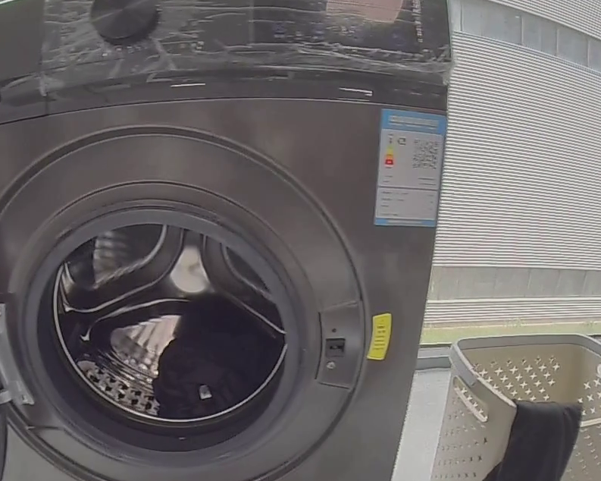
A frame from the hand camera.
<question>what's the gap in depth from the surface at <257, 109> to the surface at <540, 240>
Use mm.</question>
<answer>986</answer>
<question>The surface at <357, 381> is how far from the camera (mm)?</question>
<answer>423</answer>
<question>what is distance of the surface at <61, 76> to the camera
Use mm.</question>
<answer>312</answer>
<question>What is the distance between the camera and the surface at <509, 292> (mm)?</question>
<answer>1359</answer>
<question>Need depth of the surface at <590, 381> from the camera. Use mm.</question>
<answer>707</answer>
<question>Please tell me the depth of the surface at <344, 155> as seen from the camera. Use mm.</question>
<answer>368</answer>
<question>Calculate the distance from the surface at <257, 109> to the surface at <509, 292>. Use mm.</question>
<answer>1322</answer>
